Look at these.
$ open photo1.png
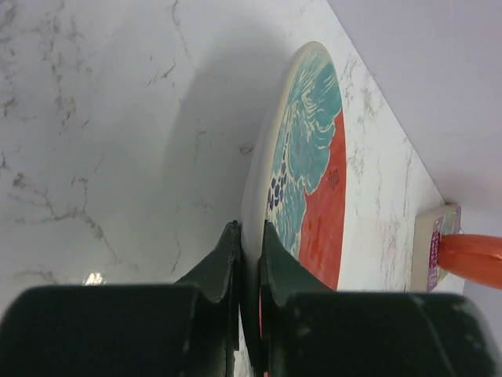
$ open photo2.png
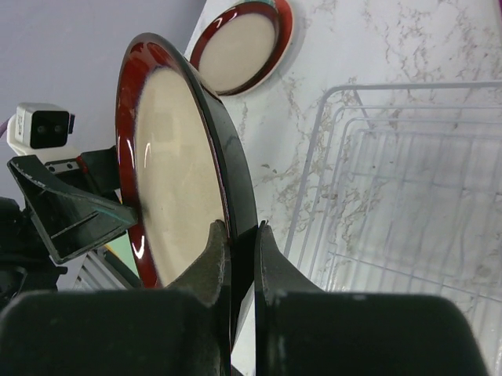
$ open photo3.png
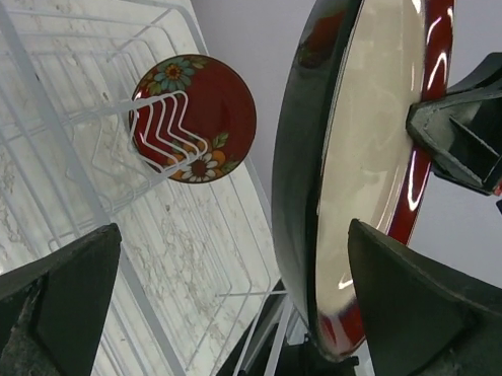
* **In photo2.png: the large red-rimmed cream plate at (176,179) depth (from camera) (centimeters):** 21.2
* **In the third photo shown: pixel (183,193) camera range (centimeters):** 58.0
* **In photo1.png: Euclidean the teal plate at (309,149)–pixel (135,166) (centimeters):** 12.2
